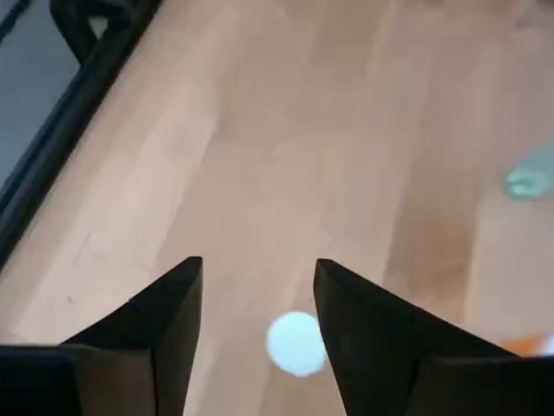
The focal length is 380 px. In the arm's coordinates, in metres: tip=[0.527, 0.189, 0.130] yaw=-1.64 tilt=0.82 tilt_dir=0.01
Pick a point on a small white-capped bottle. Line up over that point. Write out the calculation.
Small white-capped bottle: at (294, 343)
Going straight down, the gripper lands at: (262, 340)
Gap right in the picture ~ 0.015 m
Gap up in the picture ~ -0.010 m
Picture right, in the arm's axes = (cos(yaw), sin(yaw)) = (cos(-1.64), sin(-1.64)) = (-0.069, -0.998)
Picture up, in the arm's axes = (-sin(yaw), cos(yaw)) = (0.998, -0.069)
Move = gap right * picture right + gap up * picture up = 0.015 * (-0.069, -0.998) + (-0.010) * (0.998, -0.069) = (-0.011, -0.014) m
Target = tip + move = (0.527, 0.189) + (-0.011, -0.014) = (0.516, 0.175) m
Length of the move = sqrt((-0.011)**2 + (-0.014)**2) = 0.018 m
Lined up before moving (within 0.02 m)? 0.018 < 0.02, so yes
